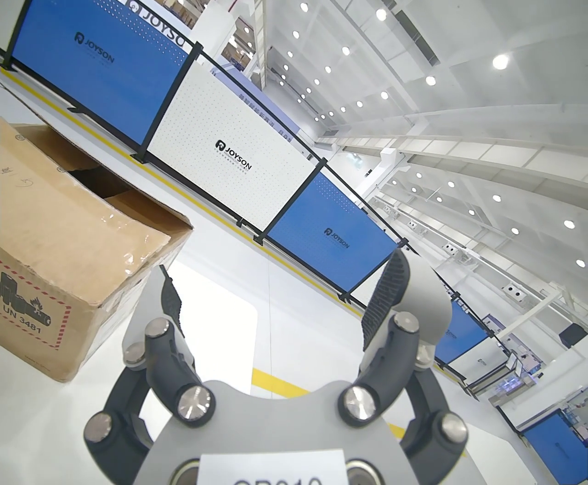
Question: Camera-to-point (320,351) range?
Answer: 1.77 metres.

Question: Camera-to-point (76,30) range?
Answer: 1.61 metres.

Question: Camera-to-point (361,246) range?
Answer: 2.76 metres.

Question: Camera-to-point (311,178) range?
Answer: 2.38 metres.

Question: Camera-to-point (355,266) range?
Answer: 2.89 metres.

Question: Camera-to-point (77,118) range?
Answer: 1.89 metres.

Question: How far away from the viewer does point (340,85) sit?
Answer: 6.52 metres.

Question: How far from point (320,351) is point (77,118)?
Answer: 3.00 metres.

